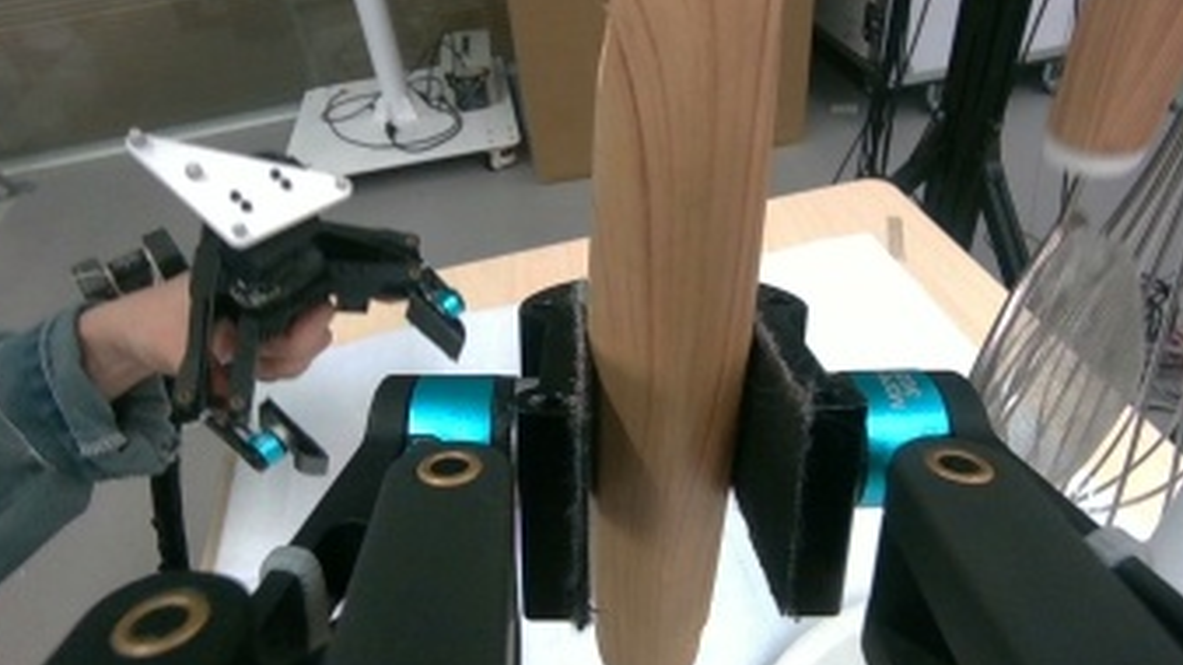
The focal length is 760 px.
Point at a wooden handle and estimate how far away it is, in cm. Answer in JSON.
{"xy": [687, 68], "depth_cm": 7.2}
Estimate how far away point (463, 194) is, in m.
2.03
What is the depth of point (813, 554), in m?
0.08
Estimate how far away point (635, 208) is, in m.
0.08
